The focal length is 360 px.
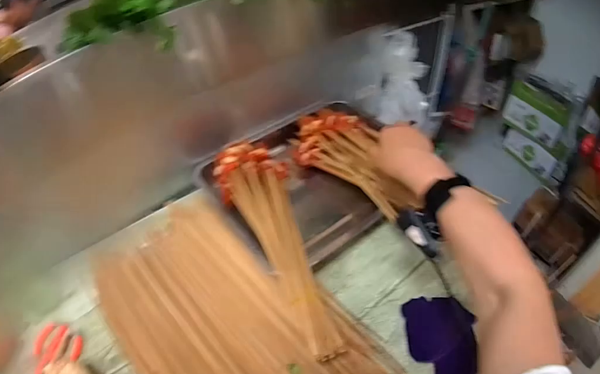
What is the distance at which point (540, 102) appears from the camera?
5.696 feet

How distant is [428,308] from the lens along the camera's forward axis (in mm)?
474

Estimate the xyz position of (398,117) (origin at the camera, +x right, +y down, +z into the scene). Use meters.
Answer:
(0.266, -0.182, 0.918)

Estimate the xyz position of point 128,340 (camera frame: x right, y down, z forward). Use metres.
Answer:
(-0.251, 0.235, 0.461)

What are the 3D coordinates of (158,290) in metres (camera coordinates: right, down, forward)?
(-0.217, 0.164, 0.516)

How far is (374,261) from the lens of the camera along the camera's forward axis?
1.906 feet

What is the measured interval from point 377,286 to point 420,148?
8.79 inches

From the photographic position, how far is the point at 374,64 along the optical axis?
86.0cm

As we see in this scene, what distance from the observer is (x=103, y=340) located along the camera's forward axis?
45.6 cm

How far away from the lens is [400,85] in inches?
34.18

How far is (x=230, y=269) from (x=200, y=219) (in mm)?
109

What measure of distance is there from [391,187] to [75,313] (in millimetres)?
569

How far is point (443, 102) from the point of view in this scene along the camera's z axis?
137.3 centimetres

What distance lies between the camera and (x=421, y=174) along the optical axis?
425mm

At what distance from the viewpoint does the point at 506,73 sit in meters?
1.978
